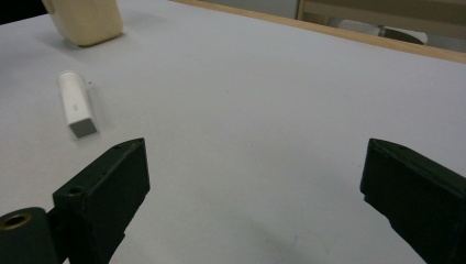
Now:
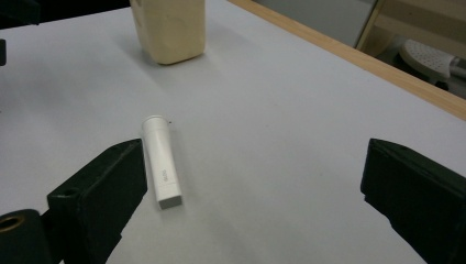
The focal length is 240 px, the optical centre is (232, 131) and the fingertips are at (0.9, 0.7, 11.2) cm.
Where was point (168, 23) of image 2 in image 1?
[80, 6]
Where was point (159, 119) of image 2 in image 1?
[73, 73]
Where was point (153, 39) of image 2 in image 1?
[67, 21]
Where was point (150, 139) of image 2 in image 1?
[63, 88]
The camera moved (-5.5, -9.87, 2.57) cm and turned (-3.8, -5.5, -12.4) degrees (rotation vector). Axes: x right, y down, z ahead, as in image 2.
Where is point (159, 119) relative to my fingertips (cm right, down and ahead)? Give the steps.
Same point in image 1: (73, 73)
Lens distortion: small
With the camera's turn undone = (73, 73) rotated by (3.8, 5.5, 12.4) degrees = (118, 30)
Parallax in y = 30 - 119 = -89 px
Pixels from centre = 30 - 131 = -101 px
Depth = (focal length * move down - pixels from centre * move ahead) / parallax = (240 * (-9.87) - (-101) * 2.57) / (-89) = (-2368.8 - (-259.57)) / (-89) = -2109.23 / (-89) = 23.7 cm
Right of the camera = (x - centre x) * depth / focal length = (159 - 232) * 23.7 / 240 = -7.2 cm
Down from the camera = (y - centre y) * depth / focal length = (119 - 131) * 23.7 / 240 = -1.2 cm
From the fingertips = (right, down, depth) - fingertips = (-7.2, -1.2, 23.7) - (0.9, 0.7, 11.2) = (-8.1, -1.9, 12.5) cm
Between the fingers? no
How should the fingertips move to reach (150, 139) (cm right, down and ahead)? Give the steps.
Same point in image 1: (63, 88)
Lens distortion: small
With the camera's turn undone = (63, 88) rotated by (3.8, 5.5, 12.4) degrees = (107, 43)
Parallax in y = 43 - 139 = -96 px
Pixels from centre = 43 - 131 = -88 px
Depth = (focal length * move down - pixels from centre * move ahead) / parallax = (240 * (-9.87) - (-88) * 2.57) / (-96) = (-2368.8 - (-226.16)) / (-96) = -2142.64 / (-96) = 22.3 cm
Right of the camera = (x - centre x) * depth / focal length = (150 - 232) * 22.3 / 240 = -7.6 cm
Down from the camera = (y - centre y) * depth / focal length = (139 - 131) * 22.3 / 240 = 0.7 cm
From the fingertips = (right, down, depth) - fingertips = (-7.6, 0.7, 22.3) - (0.9, 0.7, 11.2) = (-8.5, 0.0, 11.1) cm
Between the fingers? no
